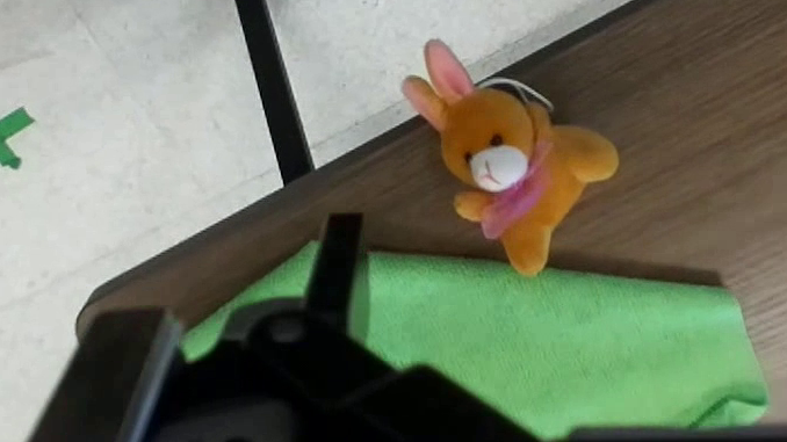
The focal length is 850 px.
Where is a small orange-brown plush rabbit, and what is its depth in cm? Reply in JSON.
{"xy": [527, 160], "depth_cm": 33.8}
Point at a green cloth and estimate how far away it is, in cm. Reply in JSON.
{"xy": [583, 348], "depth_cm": 38.4}
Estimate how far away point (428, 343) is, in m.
0.38
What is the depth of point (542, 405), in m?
0.40
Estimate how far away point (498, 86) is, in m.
0.35
